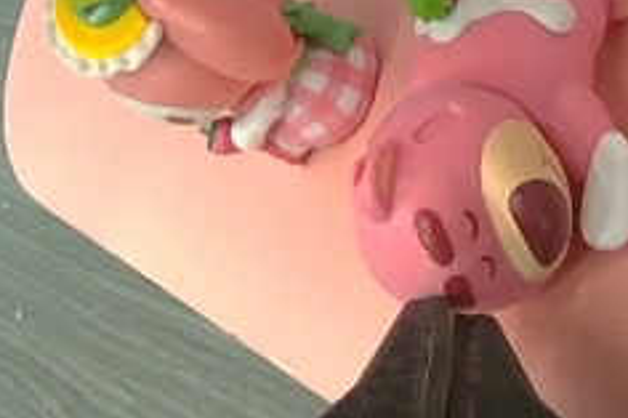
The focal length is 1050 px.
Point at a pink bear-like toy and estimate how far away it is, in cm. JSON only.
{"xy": [498, 166], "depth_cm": 14.2}
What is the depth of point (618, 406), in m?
0.15
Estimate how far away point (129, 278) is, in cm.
30.2
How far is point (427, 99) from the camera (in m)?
0.15
